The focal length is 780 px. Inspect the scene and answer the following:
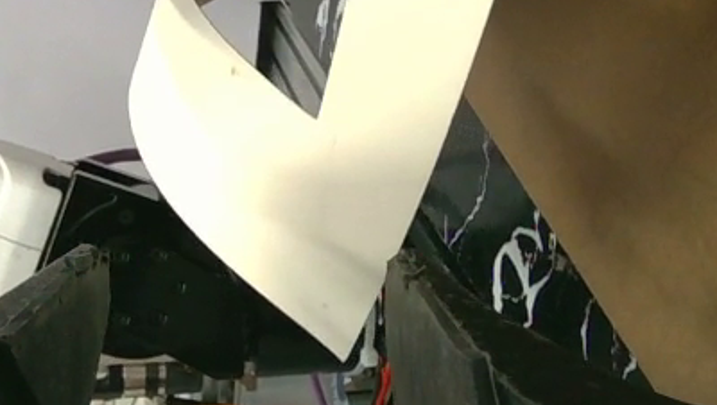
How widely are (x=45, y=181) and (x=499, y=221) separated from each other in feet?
0.534

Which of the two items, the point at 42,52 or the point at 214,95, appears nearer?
the point at 214,95

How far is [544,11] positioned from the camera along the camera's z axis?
214 mm

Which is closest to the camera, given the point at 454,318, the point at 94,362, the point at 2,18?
the point at 454,318

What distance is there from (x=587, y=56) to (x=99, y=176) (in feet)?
0.613

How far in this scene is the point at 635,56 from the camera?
17.9 centimetres

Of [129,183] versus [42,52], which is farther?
[42,52]

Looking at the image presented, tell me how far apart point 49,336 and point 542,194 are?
14.7 cm

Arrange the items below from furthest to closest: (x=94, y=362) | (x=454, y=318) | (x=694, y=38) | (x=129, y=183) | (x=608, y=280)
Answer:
1. (x=129, y=183)
2. (x=608, y=280)
3. (x=694, y=38)
4. (x=94, y=362)
5. (x=454, y=318)

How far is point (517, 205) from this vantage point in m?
0.236

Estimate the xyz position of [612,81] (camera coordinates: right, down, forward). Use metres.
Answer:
(0.058, -0.028, 0.187)

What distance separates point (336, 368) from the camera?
32.9cm

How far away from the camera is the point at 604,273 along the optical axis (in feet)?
0.627

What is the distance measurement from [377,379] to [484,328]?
232mm

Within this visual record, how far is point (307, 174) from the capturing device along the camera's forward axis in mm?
158

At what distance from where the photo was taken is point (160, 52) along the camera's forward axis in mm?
184

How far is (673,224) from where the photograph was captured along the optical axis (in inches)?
6.64

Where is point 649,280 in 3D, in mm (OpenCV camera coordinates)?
(63, 17, 177)

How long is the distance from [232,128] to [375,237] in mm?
41

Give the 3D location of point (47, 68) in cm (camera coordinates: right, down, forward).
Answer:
(-23.0, -9.8, 55.0)

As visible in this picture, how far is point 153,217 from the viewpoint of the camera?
287 mm

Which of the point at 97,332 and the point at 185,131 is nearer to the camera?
the point at 97,332

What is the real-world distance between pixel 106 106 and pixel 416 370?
515mm
